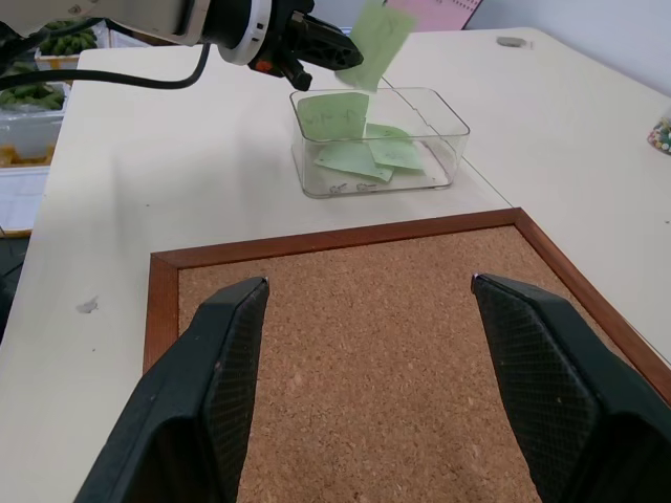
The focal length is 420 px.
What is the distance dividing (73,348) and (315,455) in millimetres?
154

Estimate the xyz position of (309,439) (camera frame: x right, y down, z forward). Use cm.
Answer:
(-1.1, 8.9, 19.7)

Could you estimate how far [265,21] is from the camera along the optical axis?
277mm

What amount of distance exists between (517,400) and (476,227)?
0.856ft

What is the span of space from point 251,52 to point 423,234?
0.181 metres

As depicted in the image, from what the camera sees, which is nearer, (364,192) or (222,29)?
(222,29)

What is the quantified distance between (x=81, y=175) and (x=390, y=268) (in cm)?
28.4

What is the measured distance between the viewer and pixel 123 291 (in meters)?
0.269

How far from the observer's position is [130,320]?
25.3cm

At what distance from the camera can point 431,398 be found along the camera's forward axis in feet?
0.711

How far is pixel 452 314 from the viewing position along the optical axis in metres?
0.259

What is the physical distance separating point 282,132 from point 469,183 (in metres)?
0.197

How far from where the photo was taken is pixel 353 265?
0.936ft

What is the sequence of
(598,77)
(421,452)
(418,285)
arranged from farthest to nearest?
(598,77) → (418,285) → (421,452)

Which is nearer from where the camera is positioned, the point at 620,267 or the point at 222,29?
the point at 222,29

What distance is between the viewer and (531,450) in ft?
0.243

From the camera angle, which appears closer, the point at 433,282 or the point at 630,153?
the point at 433,282

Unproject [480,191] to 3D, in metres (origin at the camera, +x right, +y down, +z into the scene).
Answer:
(0.138, -0.058, 0.381)

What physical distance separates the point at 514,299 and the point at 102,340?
0.239 meters

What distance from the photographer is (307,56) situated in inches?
12.08

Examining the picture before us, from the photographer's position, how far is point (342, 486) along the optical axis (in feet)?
0.600

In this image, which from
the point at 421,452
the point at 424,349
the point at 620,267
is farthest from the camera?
the point at 620,267

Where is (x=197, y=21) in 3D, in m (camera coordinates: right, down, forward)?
(-0.087, -0.150, 0.263)
